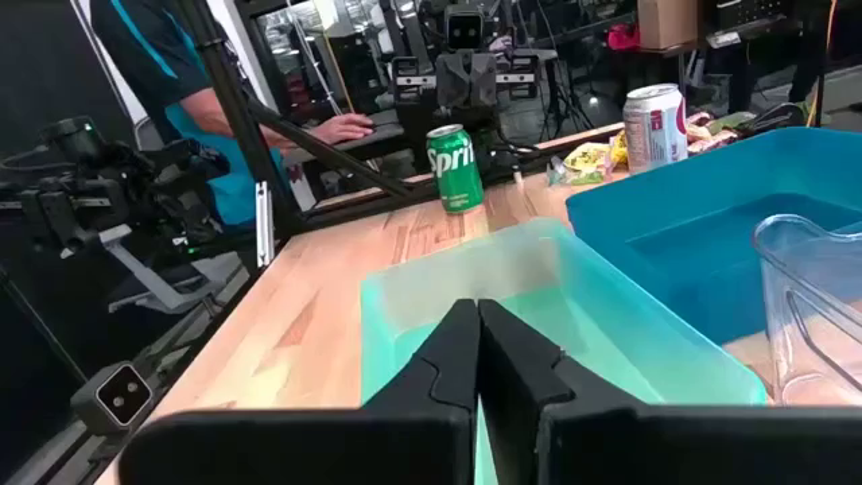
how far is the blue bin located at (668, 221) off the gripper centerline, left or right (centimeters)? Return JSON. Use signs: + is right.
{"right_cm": 23}
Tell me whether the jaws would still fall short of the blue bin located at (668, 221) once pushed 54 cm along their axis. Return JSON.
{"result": false}
